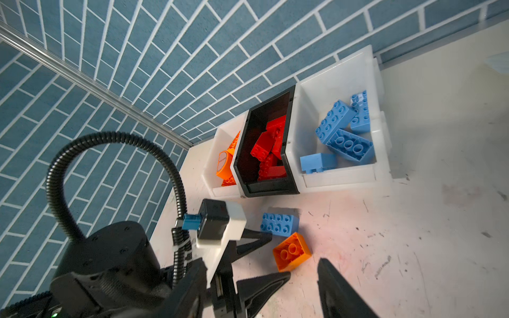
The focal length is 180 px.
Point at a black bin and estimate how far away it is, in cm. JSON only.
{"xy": [276, 106], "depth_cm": 37.8}
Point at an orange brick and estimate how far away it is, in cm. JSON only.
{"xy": [292, 252], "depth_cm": 26.0}
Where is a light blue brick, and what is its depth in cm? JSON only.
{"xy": [340, 116], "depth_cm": 28.6}
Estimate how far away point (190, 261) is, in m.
0.20
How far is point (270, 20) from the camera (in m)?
0.33
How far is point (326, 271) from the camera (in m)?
0.08
